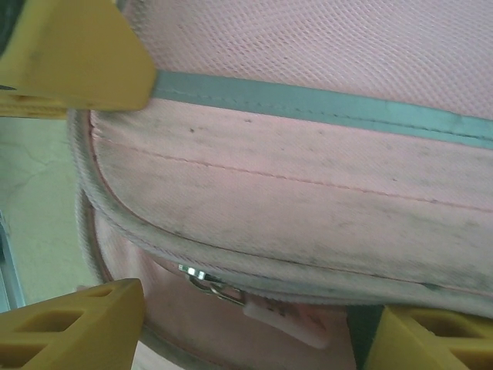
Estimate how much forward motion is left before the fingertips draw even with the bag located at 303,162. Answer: 15 mm
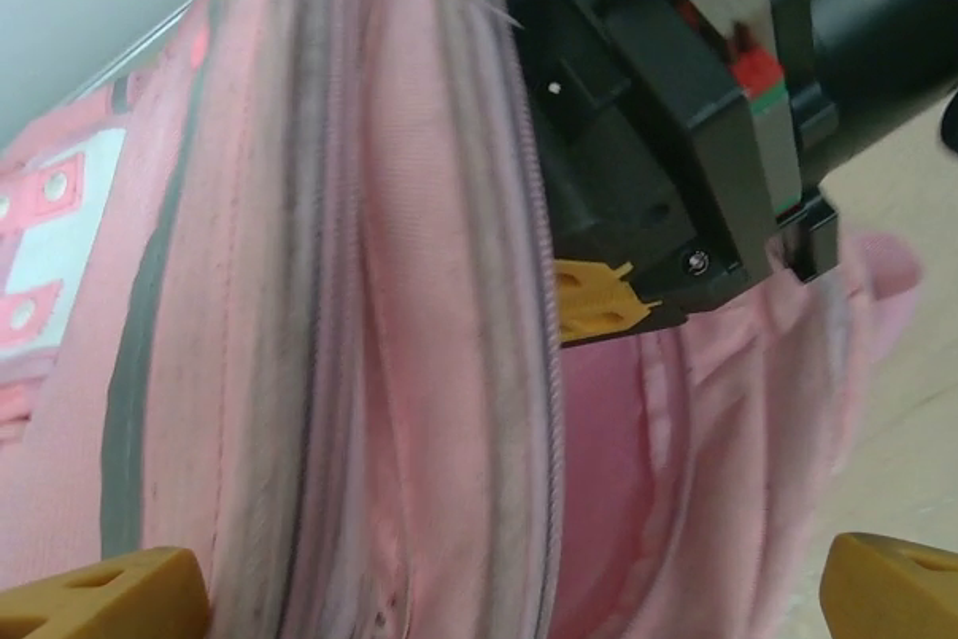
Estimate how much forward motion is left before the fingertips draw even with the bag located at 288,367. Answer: 12 mm
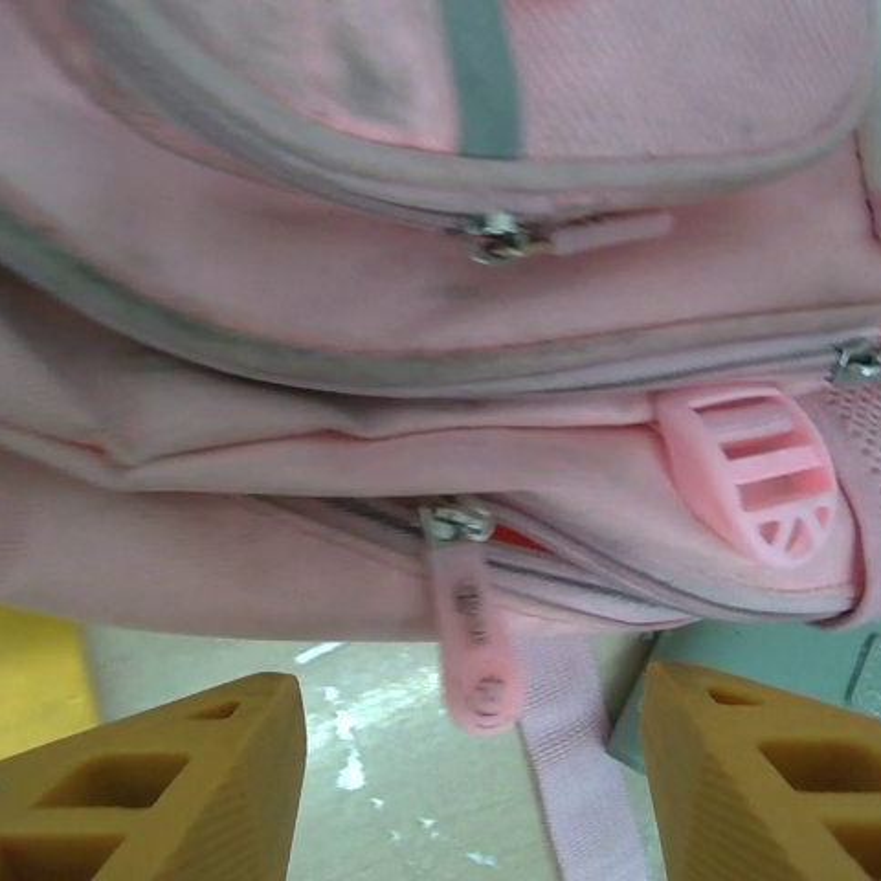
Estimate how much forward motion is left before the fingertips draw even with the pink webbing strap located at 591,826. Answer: 56 mm
